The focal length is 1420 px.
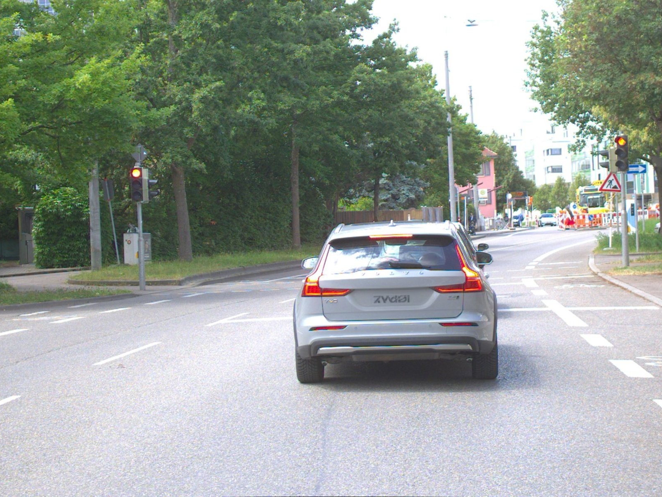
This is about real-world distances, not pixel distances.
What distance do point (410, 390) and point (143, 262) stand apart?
34902mm

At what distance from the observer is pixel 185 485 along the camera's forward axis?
27.3 ft

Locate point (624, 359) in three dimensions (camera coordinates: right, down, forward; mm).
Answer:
(3109, 1170, 15028)

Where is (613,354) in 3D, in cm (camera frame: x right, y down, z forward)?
(309, 115, 1554)

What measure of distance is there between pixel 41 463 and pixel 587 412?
4.33 meters

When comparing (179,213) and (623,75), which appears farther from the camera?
(179,213)

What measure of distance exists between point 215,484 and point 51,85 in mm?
24524

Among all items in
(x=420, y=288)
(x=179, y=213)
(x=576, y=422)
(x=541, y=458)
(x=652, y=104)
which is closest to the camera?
(x=541, y=458)

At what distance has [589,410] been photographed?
11207 millimetres

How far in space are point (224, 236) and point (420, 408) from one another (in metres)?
47.4

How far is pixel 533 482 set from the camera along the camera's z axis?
27.2 feet

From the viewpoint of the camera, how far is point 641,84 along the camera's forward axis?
2971 centimetres

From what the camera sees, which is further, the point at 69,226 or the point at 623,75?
the point at 69,226

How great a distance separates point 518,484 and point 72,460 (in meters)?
3.01

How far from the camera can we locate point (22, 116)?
29.7 m

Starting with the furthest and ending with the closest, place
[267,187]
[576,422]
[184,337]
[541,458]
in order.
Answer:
[267,187] > [184,337] > [576,422] > [541,458]

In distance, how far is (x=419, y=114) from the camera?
55.9 m

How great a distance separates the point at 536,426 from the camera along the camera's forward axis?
10.4m

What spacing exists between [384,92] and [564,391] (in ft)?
140

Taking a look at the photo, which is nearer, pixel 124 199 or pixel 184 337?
pixel 184 337

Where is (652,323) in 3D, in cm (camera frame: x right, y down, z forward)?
(442, 102, 1948)

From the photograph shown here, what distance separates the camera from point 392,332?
12.2 metres

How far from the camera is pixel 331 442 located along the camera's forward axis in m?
9.79
